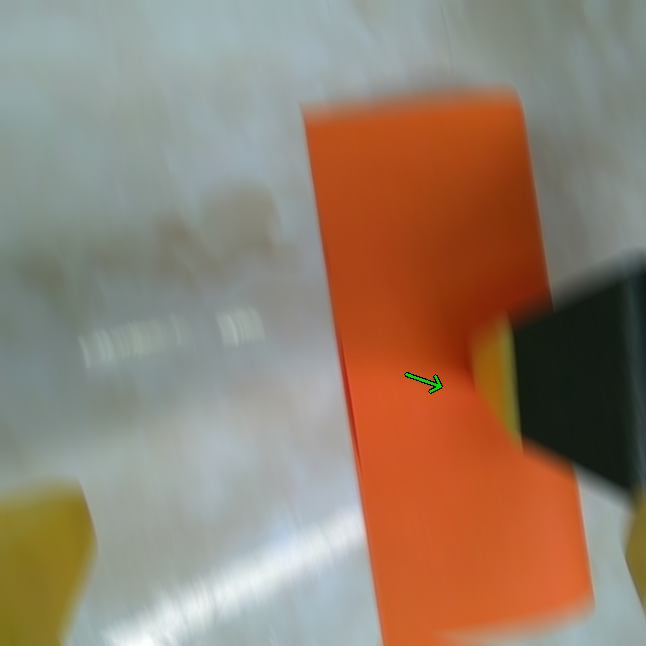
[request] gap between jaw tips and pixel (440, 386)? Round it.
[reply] From the end effector fingertips to pixel (440, 386) it is 4 in.
